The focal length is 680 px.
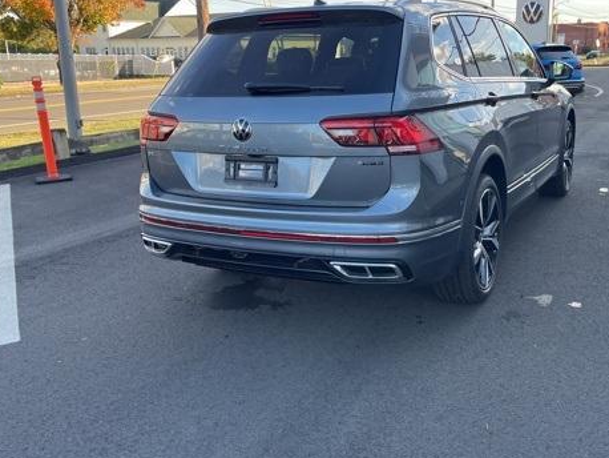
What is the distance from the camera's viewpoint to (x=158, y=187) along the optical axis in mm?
4048

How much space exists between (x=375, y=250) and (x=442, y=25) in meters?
1.59

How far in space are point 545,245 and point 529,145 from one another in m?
0.86

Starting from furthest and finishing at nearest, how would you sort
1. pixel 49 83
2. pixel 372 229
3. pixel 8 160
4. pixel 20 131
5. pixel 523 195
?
pixel 49 83 → pixel 20 131 → pixel 8 160 → pixel 523 195 → pixel 372 229

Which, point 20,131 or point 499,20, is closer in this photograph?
point 499,20

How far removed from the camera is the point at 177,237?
3.89 m

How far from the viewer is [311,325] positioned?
13.5 ft

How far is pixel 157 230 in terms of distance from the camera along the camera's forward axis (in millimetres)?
3996

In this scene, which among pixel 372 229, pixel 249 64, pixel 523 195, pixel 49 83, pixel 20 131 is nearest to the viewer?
pixel 372 229

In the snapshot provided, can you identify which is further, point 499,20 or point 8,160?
point 8,160

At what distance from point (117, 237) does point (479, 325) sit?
11.6ft

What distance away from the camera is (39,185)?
877cm

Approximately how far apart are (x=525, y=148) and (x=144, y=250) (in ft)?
10.4

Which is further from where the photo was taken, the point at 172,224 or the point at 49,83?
the point at 49,83

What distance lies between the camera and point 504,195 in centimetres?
455

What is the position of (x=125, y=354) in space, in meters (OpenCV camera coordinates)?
(-0.99, 0.70, 3.86)

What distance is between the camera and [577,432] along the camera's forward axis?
2.90 m

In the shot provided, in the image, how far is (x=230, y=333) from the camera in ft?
13.4

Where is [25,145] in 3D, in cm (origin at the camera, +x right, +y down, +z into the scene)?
(-424, -128, 1064)

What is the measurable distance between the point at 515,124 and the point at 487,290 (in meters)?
1.26

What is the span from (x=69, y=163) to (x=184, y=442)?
809cm

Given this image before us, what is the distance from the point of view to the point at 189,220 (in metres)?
3.81

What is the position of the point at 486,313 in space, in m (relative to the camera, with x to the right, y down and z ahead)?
(1.13, 0.53, 4.16)
